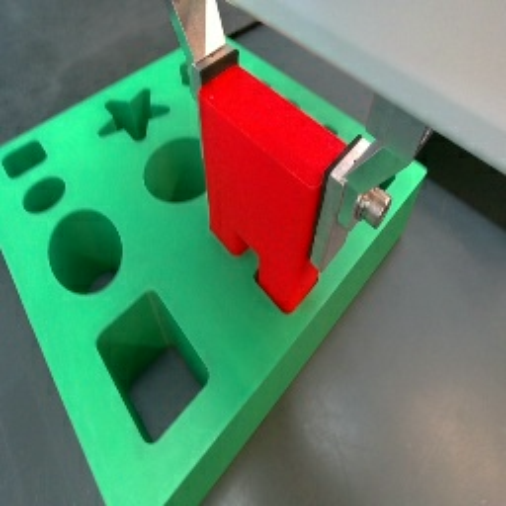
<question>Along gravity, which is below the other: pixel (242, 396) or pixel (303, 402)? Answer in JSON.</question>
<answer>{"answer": "pixel (303, 402)"}</answer>
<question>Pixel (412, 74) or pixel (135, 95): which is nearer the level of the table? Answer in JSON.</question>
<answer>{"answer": "pixel (135, 95)"}</answer>
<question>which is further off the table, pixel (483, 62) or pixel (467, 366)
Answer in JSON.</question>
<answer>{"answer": "pixel (483, 62)"}</answer>
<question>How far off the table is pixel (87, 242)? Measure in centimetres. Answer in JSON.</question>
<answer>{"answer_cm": 2.7}</answer>
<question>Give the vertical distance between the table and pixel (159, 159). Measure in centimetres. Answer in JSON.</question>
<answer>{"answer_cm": 4.2}</answer>
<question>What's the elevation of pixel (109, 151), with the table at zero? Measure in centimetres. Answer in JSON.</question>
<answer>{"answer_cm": 4.9}</answer>
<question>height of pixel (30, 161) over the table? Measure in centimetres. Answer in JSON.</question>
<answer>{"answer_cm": 3.8}</answer>
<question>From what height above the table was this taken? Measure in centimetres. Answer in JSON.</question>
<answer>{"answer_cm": 18.8}</answer>
